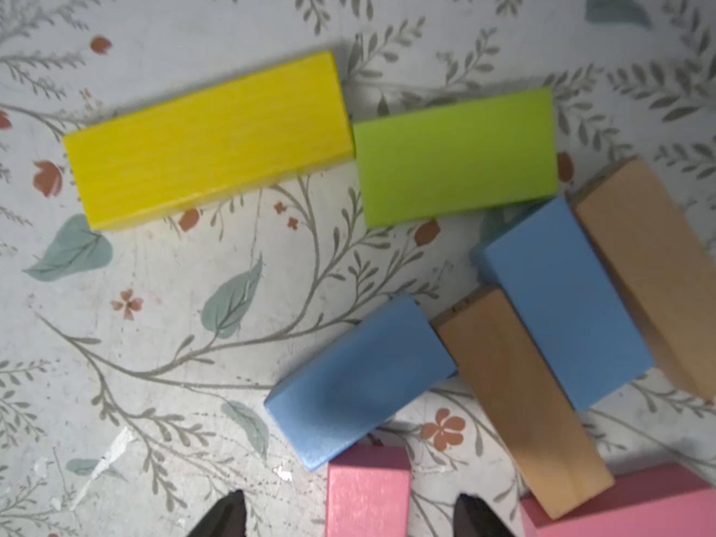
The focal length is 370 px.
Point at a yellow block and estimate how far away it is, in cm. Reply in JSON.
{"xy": [262, 127], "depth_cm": 11.4}
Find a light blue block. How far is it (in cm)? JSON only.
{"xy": [389, 358], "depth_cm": 12.0}
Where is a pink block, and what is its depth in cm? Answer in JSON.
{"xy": [643, 533], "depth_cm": 12.5}
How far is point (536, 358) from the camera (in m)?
0.119
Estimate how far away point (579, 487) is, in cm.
12.4
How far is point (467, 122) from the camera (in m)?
0.112
